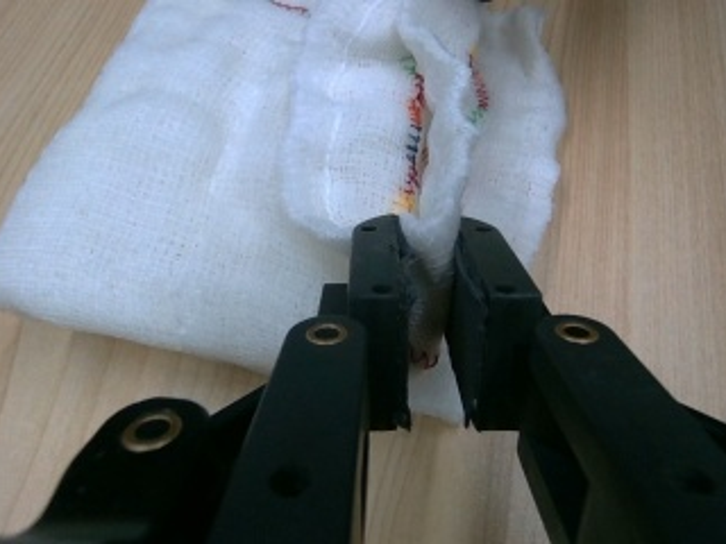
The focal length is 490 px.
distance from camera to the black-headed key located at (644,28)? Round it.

This photo doesn't show any black-headed key.

please estimate depth for point (53,146)
Round it.

13 centimeters

Estimate how far from the lens point (677,377) is. Round it.

12 centimeters

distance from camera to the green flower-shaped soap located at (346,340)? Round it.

This photo doesn't show any green flower-shaped soap.

